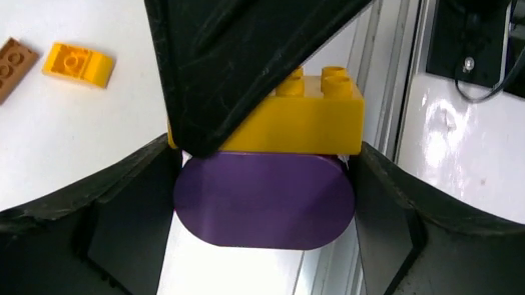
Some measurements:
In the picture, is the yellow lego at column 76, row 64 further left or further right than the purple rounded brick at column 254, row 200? left
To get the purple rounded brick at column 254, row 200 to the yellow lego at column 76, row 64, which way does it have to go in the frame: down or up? up
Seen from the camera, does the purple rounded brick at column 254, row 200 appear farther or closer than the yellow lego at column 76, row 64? closer
